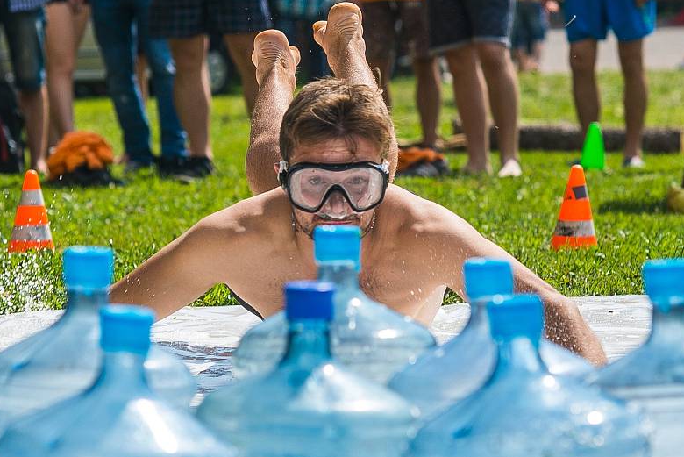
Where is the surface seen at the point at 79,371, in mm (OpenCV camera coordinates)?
(-408, 222, 3314)

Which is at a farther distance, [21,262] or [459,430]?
[21,262]

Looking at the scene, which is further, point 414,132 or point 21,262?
point 414,132

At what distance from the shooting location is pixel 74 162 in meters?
14.2

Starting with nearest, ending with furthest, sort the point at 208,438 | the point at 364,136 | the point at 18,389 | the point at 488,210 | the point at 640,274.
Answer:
the point at 208,438
the point at 18,389
the point at 364,136
the point at 640,274
the point at 488,210

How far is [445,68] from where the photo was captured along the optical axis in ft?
111

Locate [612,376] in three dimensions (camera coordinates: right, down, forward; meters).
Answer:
(0.41, 0.23, 3.25)

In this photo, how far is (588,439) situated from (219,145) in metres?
18.1

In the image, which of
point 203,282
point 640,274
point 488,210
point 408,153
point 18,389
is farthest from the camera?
point 408,153

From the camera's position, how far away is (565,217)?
34.4 ft

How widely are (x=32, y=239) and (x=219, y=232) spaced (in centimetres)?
461

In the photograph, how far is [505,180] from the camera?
14201mm

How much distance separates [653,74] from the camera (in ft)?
103

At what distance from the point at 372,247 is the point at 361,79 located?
2.53 m

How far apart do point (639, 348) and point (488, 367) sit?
237 millimetres

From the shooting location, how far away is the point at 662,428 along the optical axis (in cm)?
320

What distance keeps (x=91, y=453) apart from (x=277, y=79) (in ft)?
21.2

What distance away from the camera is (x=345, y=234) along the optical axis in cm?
340

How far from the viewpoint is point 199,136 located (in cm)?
1440

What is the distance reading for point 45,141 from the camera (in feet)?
49.8

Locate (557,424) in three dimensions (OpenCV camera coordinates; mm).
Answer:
(287, 261, 2849)

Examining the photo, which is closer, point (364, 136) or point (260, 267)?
point (364, 136)

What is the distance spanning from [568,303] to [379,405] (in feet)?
7.74
